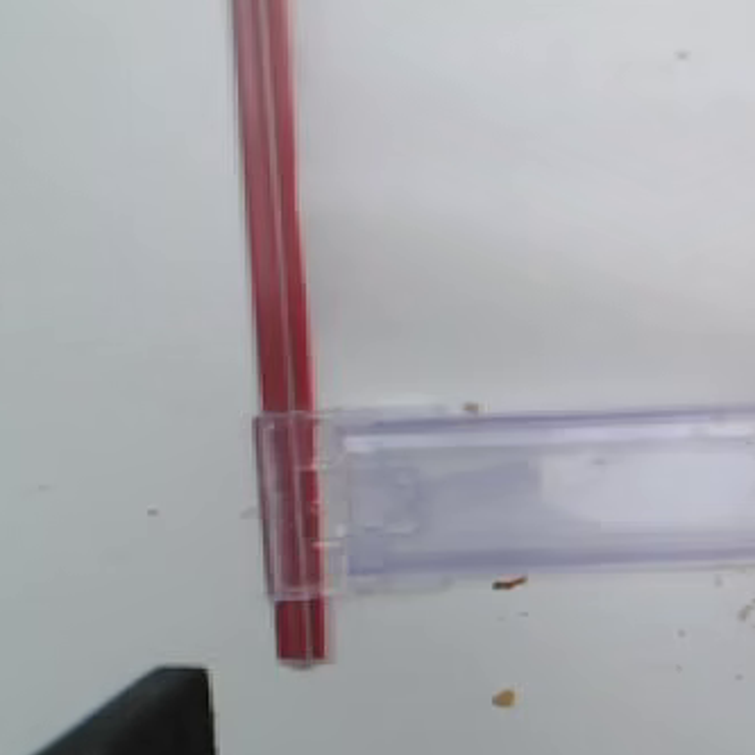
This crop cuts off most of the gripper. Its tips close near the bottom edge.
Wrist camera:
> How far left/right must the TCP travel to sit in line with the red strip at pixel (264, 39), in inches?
Around 2in to the left.
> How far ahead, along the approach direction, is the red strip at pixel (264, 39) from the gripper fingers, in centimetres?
Approximately 12cm.
